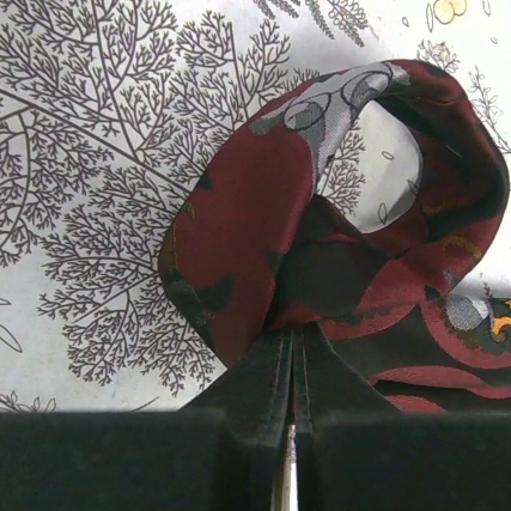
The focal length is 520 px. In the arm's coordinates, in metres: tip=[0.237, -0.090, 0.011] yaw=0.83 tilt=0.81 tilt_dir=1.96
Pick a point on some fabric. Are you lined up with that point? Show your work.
Fabric: pixel (268, 263)
Spot straight below the gripper: (286, 312)
Error right in the picture ≈ -0.017 m
Error up in the picture ≈ 0.021 m
Picture right, in the arm's axes = (cos(yaw), sin(yaw)) = (cos(0.83), sin(0.83)) = (0.675, 0.738)
Picture up, in the arm's axes = (-sin(yaw), cos(yaw)) = (-0.738, 0.675)
Move = error right × picture right + error up × picture up = -0.017 × (0.675, 0.738) + 0.021 × (-0.738, 0.675) = (-0.027, 0.002) m
New position = tip + move = (0.237, -0.090) + (-0.027, 0.002) = (0.210, -0.088) m
Length of the move = √((-0.027)² + 0.002²) = 0.027 m
Lined up (within 0.02 m)? 0.027 ≥ 0.02, so no
